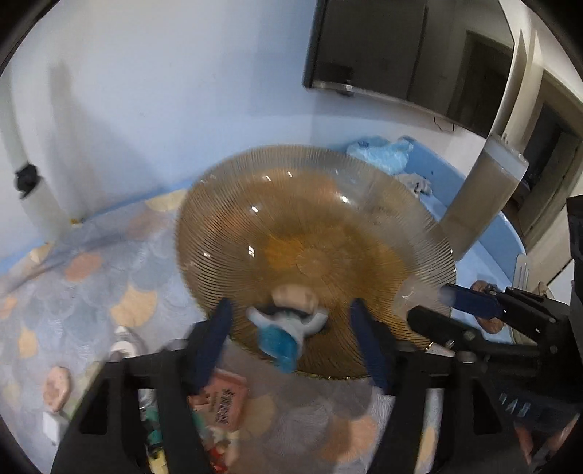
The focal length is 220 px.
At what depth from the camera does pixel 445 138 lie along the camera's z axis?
2.038 ft

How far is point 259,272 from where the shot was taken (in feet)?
0.74

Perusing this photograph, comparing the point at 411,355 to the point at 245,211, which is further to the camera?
the point at 245,211

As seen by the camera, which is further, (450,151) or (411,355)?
(450,151)

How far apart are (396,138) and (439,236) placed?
41.0 centimetres

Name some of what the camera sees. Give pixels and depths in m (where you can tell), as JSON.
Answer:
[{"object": "big ribbed amber glass plate", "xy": [313, 233]}, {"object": "pink card", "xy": [226, 405], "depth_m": 0.127}]

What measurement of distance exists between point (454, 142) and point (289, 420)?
1052mm

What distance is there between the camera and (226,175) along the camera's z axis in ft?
0.72

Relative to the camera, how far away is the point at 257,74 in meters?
0.25

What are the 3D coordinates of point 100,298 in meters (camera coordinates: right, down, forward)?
(-0.197, 0.057, 0.167)

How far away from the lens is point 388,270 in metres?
0.25

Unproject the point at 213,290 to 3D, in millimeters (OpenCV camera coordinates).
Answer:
(-57, 35, 162)

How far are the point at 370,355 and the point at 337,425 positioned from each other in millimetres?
121

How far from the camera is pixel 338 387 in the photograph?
0.16 m

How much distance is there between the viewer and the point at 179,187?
0.32 m

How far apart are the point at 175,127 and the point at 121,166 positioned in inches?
3.76

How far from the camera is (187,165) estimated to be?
0.978ft

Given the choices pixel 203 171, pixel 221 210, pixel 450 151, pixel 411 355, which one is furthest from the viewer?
pixel 450 151
